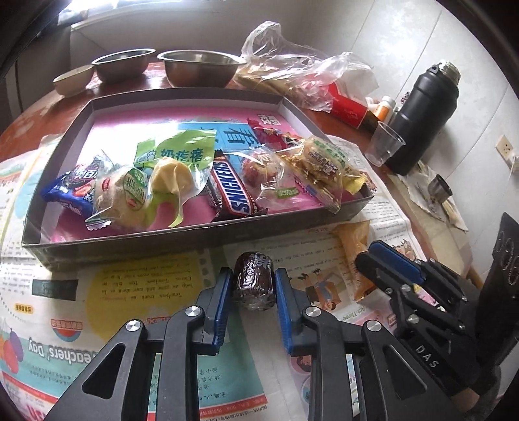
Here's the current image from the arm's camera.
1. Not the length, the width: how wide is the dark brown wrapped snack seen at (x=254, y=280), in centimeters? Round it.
2 cm
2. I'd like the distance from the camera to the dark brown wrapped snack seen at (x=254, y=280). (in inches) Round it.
4 in
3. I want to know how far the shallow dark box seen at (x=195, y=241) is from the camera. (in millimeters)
121 mm
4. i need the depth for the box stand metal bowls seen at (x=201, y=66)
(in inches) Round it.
9 in
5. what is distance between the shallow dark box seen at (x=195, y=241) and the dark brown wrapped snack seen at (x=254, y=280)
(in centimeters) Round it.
4 cm
